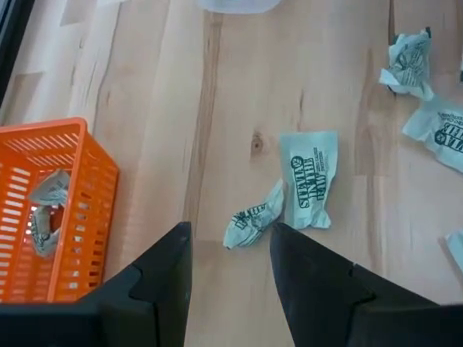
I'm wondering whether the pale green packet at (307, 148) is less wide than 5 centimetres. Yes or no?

yes

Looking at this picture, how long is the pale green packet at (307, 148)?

~5.8 centimetres

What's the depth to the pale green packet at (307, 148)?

~20.1 centimetres

